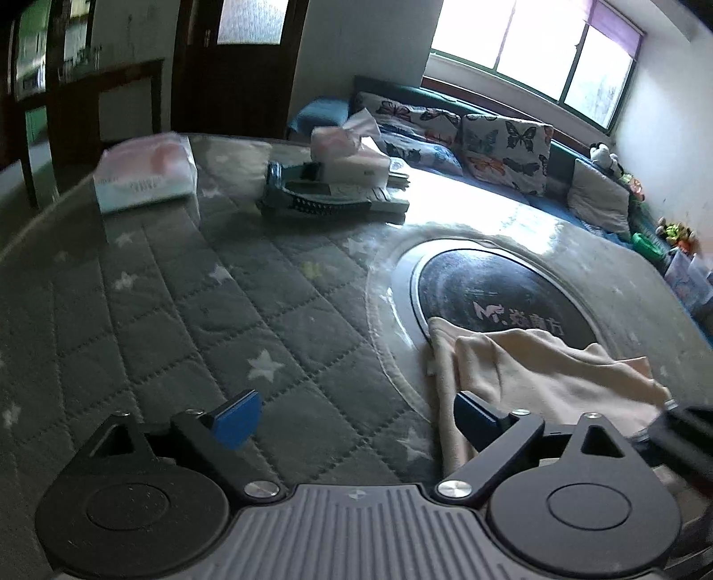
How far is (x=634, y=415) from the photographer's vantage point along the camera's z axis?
23.0 cm

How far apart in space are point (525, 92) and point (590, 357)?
283.8 centimetres

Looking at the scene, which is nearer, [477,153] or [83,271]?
[83,271]

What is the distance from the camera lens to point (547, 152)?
168.8 cm

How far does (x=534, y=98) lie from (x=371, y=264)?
9.462 feet

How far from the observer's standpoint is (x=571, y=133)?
2201mm

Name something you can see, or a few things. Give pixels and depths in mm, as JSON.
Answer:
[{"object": "dark round plate", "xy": [499, 295], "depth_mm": 332}, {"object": "tabletop", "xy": [178, 312], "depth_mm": 223}]

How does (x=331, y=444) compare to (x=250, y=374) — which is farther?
(x=250, y=374)

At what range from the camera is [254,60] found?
1.67 m

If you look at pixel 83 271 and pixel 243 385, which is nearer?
pixel 243 385

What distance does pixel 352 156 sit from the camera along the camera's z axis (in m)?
0.38

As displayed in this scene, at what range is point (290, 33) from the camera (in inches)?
59.03

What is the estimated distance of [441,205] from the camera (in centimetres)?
45.4

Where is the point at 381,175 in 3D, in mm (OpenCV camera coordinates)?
(30, -180, 405)

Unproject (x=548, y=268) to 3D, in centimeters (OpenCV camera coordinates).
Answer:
(26.5, -6.4, 40.5)

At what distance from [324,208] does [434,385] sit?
0.22 meters

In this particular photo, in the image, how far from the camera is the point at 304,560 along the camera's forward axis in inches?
1.70

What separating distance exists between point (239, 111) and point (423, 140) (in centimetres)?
129.5
